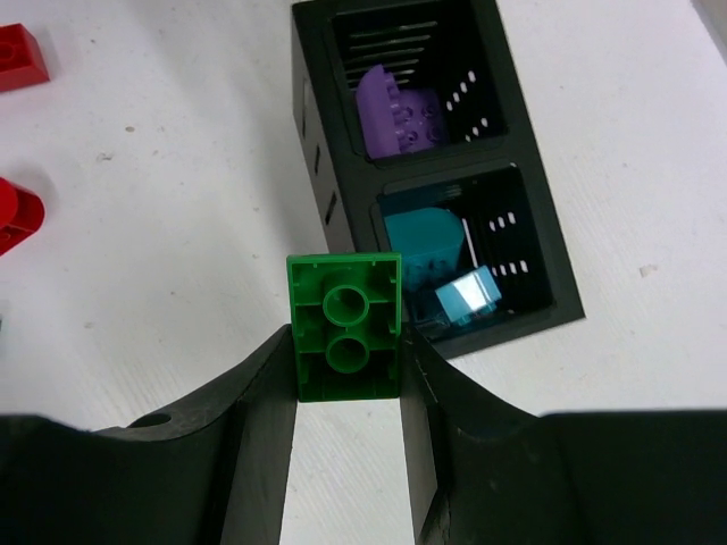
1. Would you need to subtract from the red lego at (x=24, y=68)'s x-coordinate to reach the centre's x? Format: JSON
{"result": "no"}
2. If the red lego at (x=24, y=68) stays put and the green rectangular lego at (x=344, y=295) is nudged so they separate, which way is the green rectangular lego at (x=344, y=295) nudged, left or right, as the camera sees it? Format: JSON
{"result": "right"}
